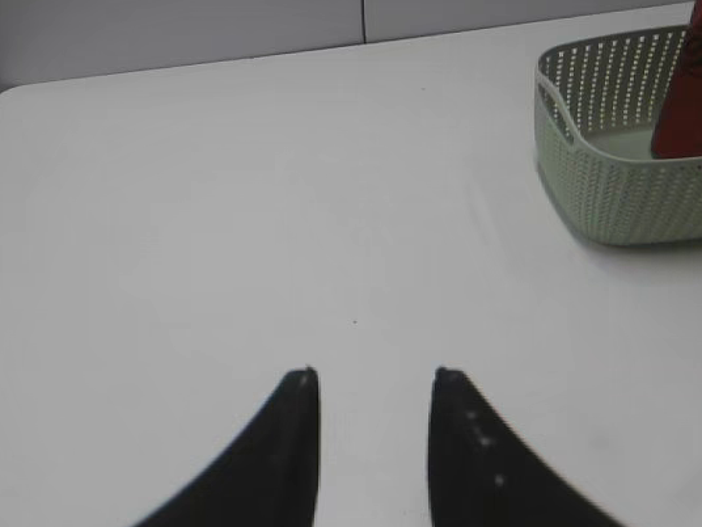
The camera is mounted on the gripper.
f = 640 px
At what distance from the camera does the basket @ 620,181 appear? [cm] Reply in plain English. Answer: 38.9 cm or so.
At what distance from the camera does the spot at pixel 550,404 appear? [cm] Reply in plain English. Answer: 37.1 cm or so.
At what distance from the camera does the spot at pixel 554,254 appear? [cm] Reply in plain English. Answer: 45.0 cm or so.
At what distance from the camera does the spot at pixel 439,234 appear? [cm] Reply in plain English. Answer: 47.0 cm or so.
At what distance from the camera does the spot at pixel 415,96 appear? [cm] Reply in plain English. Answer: 60.2 cm or so.
